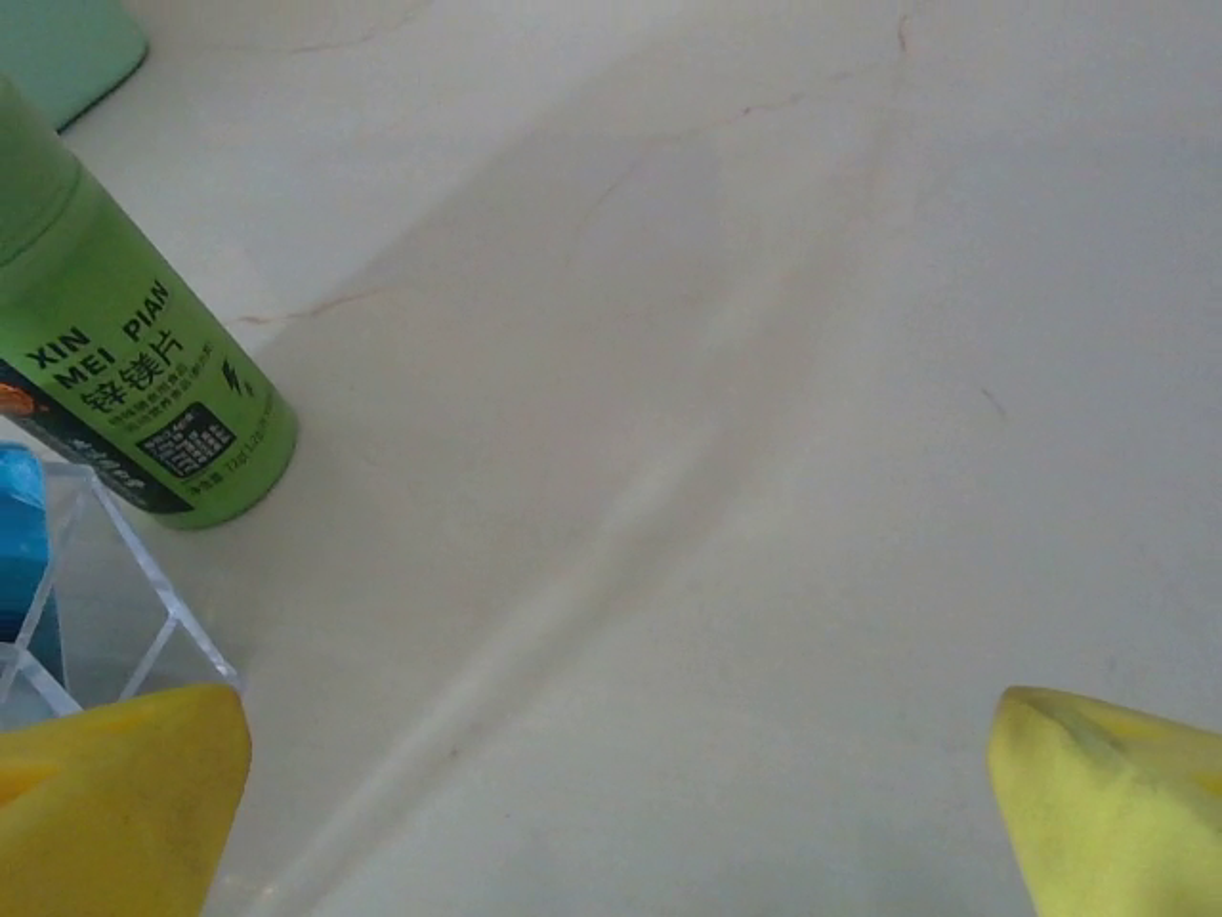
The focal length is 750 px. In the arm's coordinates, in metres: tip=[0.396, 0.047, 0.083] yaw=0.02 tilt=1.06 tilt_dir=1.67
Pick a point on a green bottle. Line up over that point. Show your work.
Green bottle: at (134, 365)
Going straight down, the gripper lands at: (662, 811)
Gap right in the picture ≈ -0.109 m
Gap up in the picture ≈ 0.082 m
Picture right, in the arm's axes = (cos(yaw), sin(yaw)) = (cos(0.02), sin(0.02)) = (1.000, 0.020)
Picture up, in the arm's axes = (-sin(yaw), cos(yaw)) = (-0.020, 1.000)
Move = gap right * picture right + gap up * picture up = -0.109 * (1.000, 0.020) + 0.082 * (-0.020, 1.000) = (-0.111, 0.080) m
Goal = tip + move = (0.396, 0.047) + (-0.111, 0.080) = (0.285, 0.127) m
Distance to move = sqrt((-0.111)^2 + 0.080^2) = 0.137 m
Already lined up (within 0.02 m)? 0.137 >= 0.02, so no
